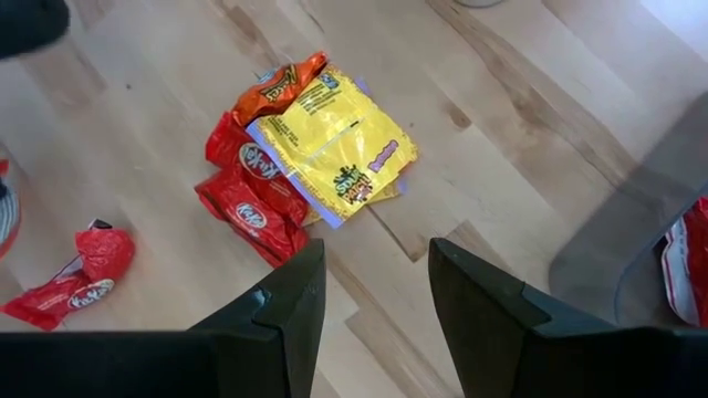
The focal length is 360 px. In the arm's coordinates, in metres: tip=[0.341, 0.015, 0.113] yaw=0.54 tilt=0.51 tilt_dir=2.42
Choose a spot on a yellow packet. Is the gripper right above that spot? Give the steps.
Yellow packet: pixel (332, 144)
Going straight down, the gripper lands at: (400, 250)
Offset right in the picture ≈ -0.038 m
Offset up in the picture ≈ 0.063 m
Picture right, in the arm's axes = (cos(yaw), sin(yaw)) = (cos(0.54), sin(0.54)) = (0.858, 0.514)
Picture up, in the arm's axes = (-sin(yaw), cos(yaw)) = (-0.514, 0.858)
Move = offset right × picture right + offset up × picture up = -0.038 × (0.858, 0.514) + 0.063 × (-0.514, 0.858) = (-0.065, 0.035) m
Target = tip + move = (0.341, 0.015) + (-0.065, 0.035) = (0.276, 0.050) m
Distance to move = √((-0.065)² + 0.035²) = 0.074 m
Lined up (within 0.02 m)? 0.074 ≥ 0.02, so no
